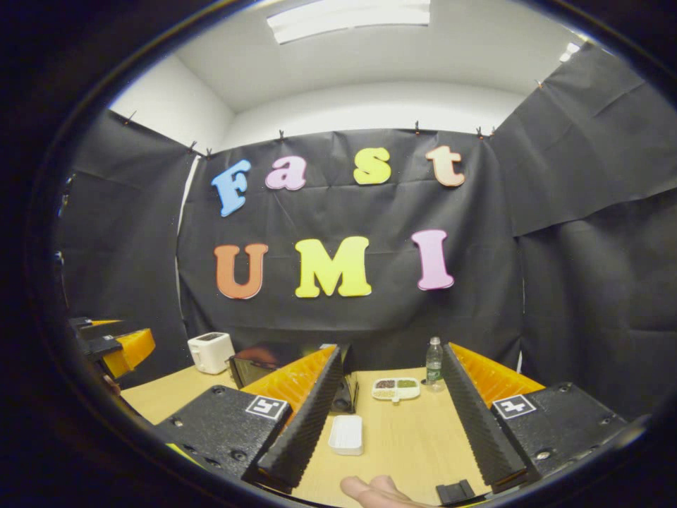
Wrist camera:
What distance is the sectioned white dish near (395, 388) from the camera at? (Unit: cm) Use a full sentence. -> The sectioned white dish near (395, 388) appears at a camera distance of 60.8 cm.
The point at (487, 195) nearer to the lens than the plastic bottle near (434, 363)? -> Nope
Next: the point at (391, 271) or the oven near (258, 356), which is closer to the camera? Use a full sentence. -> In the comparison between the point at (391, 271) and the oven near (258, 356), the closer to the camera is the oven near (258, 356).
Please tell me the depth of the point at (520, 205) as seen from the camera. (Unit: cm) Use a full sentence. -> From the viewpoint of this photo, the point at (520, 205) is 76.9 cm away.
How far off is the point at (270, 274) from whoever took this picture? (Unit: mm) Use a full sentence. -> The point at (270, 274) appears at a camera distance of 1067 mm.
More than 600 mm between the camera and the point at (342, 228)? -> Yep
